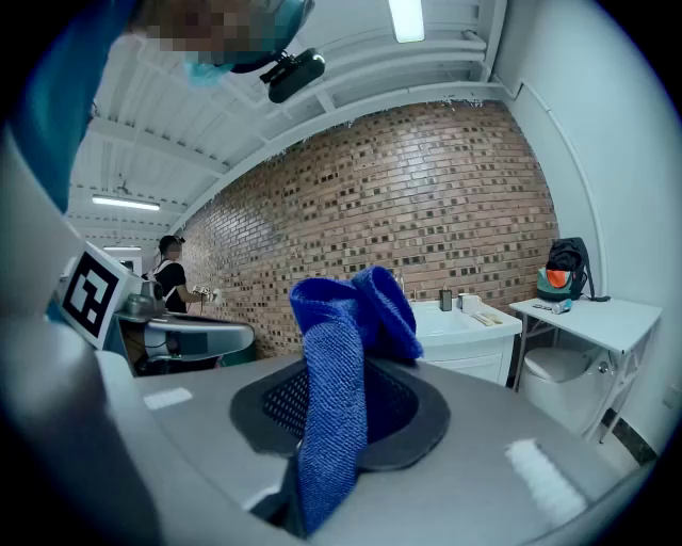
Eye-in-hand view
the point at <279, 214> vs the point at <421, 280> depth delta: 42 cm
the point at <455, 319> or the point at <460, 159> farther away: The point at <460, 159>
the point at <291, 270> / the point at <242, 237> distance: 83 cm
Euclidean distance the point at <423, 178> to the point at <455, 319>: 95 cm
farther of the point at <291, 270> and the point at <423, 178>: The point at <291, 270>
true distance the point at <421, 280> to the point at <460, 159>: 95 cm
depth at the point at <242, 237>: 166 cm
